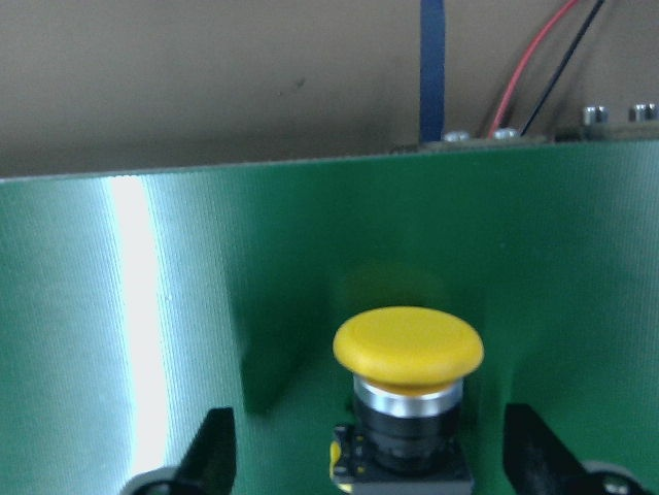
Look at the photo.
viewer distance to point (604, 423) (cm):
15.5
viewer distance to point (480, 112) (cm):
20.3
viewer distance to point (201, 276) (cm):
14.8
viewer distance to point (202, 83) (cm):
20.3
